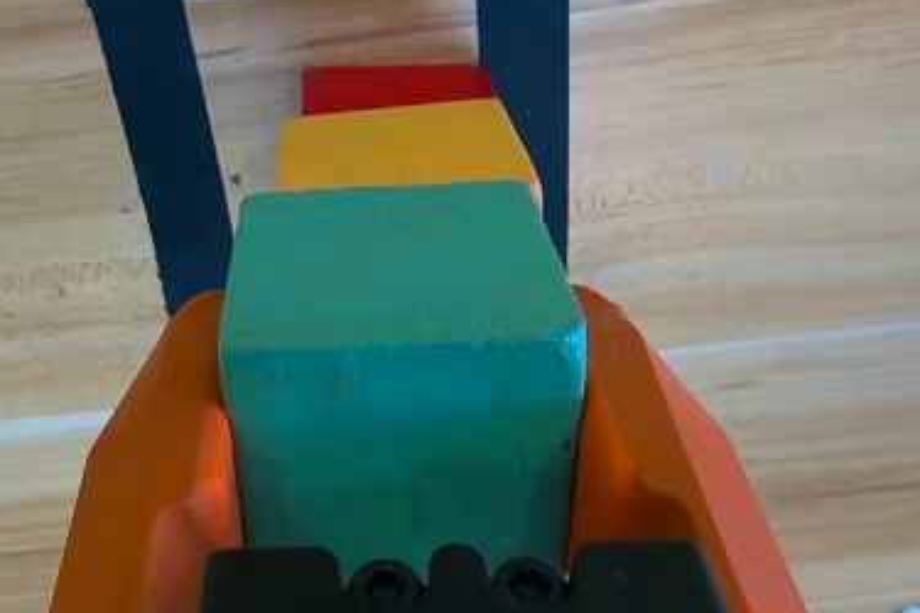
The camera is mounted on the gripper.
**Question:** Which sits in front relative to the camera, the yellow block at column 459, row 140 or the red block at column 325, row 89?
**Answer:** The yellow block, it seems.

